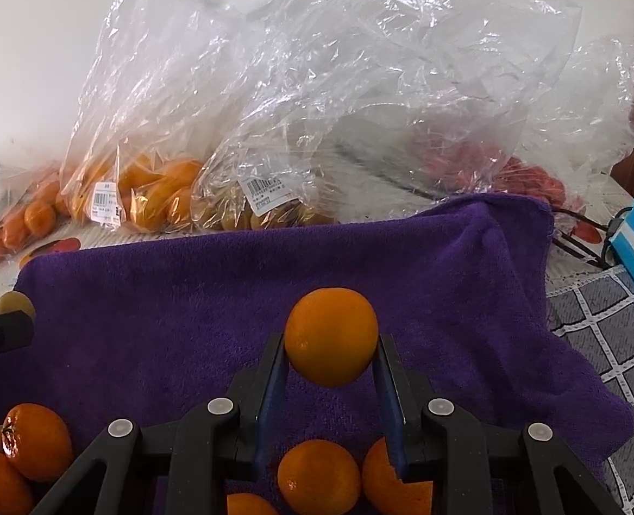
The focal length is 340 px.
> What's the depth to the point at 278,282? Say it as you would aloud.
Twenty centimetres
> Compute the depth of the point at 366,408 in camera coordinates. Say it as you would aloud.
Fourteen centimetres
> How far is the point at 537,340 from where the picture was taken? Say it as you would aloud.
Thirteen centimetres
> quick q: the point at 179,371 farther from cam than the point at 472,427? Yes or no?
Yes
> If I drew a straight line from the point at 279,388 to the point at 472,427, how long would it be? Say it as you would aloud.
Six centimetres
